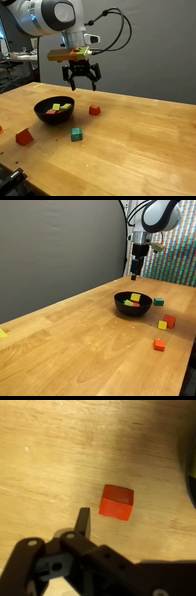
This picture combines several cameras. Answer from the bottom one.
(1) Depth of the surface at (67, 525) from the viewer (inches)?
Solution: Around 12.4 inches.
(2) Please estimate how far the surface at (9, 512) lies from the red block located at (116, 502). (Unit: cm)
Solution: It comes to 16.5 centimeters.
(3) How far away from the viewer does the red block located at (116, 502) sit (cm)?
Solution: 25.7 centimeters or so.
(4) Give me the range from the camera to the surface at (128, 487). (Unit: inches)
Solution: I'd estimate 11.1 inches.
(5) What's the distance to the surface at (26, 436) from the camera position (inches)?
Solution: Around 10.5 inches.
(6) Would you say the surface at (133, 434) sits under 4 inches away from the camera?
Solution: No
